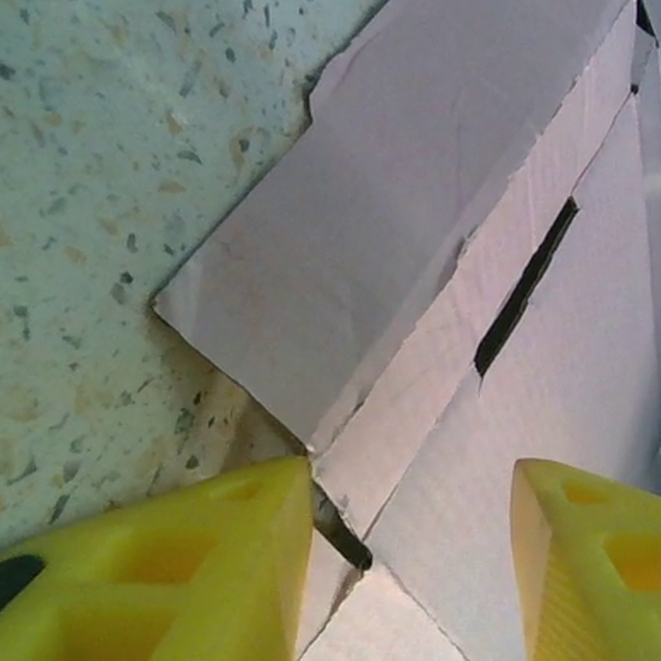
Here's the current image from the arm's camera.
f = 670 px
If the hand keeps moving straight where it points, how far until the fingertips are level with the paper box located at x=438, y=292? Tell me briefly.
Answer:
2.4 cm forward.
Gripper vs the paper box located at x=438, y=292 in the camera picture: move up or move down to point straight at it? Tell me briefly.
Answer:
In the picture, up.
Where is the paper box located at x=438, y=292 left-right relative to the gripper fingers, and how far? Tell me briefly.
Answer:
Best guess: 0.4 cm to the right.
